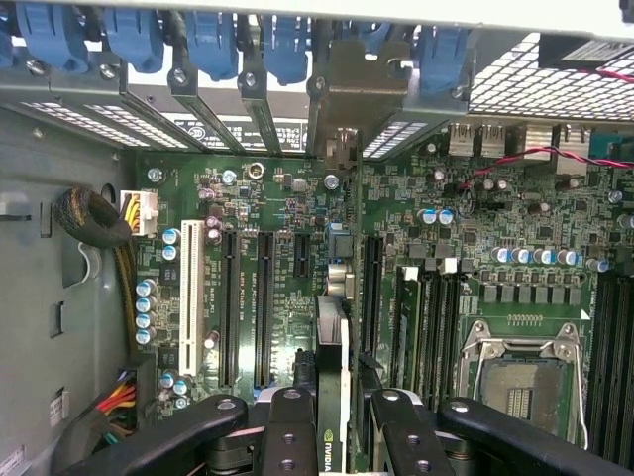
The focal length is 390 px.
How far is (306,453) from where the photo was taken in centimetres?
7.7

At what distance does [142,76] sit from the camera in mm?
113

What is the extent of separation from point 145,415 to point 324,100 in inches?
7.52

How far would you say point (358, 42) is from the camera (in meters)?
0.10

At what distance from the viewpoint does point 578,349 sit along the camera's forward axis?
0.24 m

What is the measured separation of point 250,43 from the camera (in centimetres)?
10.8

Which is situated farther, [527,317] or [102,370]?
[527,317]

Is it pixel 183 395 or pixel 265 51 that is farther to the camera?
pixel 183 395

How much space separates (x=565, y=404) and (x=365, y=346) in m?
0.13

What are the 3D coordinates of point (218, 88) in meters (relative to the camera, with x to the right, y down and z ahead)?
(-0.029, -0.045, 0.114)

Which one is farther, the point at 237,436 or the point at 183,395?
the point at 183,395

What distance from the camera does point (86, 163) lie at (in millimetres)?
182

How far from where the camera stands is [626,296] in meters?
0.23

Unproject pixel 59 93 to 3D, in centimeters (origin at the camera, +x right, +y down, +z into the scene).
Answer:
(-7.6, -4.4, 11.4)

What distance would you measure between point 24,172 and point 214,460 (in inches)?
4.91

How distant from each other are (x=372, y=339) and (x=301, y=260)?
63mm

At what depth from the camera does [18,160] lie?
0.14 meters
